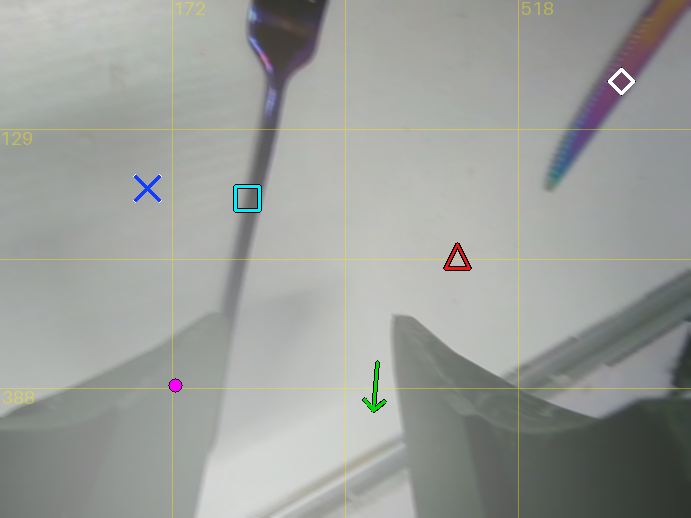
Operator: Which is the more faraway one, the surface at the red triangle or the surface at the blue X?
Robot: surface at the red triangle
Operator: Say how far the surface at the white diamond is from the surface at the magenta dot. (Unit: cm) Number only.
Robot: 24.6
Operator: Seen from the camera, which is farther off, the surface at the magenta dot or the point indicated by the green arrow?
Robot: point indicated by the green arrow
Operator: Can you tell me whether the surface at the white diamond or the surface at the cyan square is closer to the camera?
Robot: surface at the cyan square
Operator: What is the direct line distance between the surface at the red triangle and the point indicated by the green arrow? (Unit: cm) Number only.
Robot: 8.8
